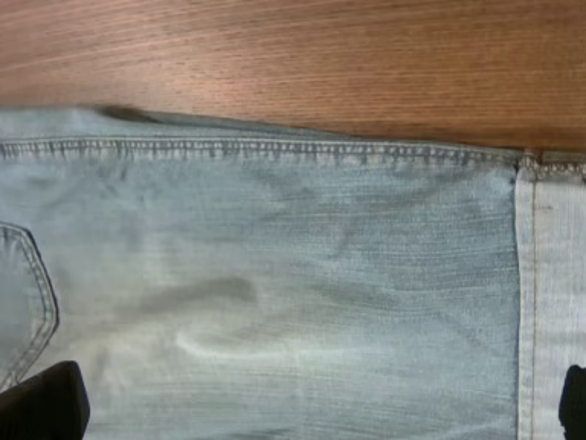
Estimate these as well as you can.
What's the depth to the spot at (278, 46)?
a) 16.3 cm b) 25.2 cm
b)
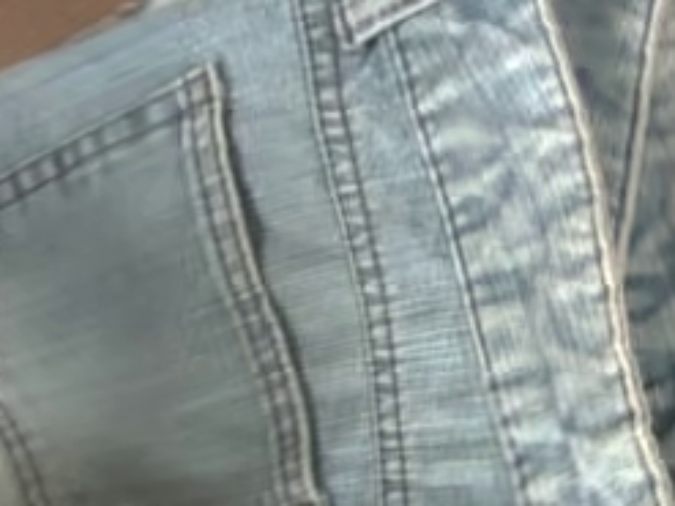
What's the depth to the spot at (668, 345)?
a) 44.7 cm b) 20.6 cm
b)
